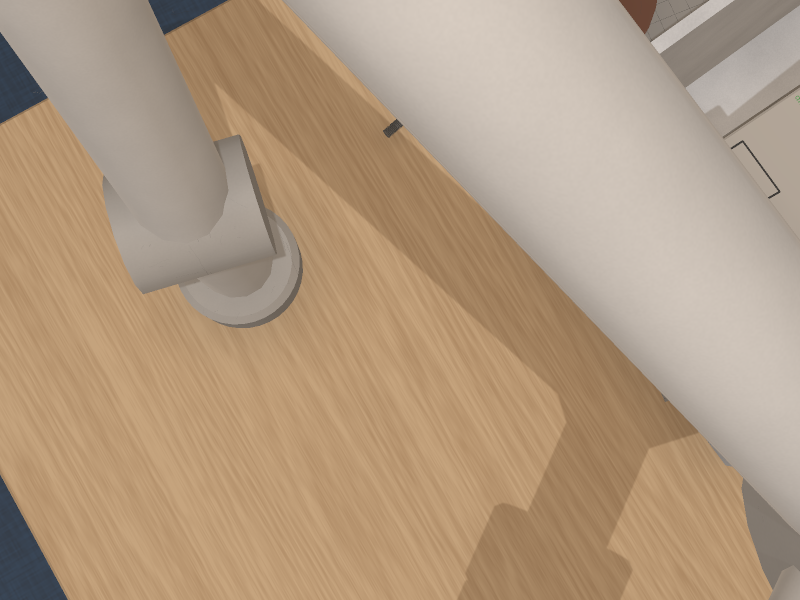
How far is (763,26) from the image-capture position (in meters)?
0.581

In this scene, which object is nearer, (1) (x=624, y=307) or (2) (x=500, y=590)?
(1) (x=624, y=307)

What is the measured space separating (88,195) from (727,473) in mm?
412

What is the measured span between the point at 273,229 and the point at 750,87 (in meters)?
0.303

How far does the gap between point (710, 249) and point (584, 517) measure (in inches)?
17.05

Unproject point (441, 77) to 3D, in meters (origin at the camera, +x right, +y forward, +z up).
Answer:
(0.006, 0.153, 0.034)

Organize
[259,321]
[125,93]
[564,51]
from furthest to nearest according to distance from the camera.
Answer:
1. [259,321]
2. [125,93]
3. [564,51]

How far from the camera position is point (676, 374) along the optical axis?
19.2 cm

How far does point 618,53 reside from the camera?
15.9 cm

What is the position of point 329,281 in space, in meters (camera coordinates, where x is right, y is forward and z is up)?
(-0.042, 0.593, 0.011)

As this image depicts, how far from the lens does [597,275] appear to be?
6.97 inches

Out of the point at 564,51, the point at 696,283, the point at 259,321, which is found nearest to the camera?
the point at 564,51

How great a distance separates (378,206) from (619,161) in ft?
1.444

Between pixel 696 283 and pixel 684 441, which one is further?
pixel 684 441

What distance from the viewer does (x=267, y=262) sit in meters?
0.535

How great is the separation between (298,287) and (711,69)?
0.284m

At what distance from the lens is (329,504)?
0.579 metres

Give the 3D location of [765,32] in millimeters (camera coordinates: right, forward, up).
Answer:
(225, 613, 164)

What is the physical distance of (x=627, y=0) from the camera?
1.981 ft

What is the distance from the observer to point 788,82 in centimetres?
61.0

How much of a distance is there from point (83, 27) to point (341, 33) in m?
0.138

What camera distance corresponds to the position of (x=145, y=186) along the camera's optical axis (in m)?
0.349
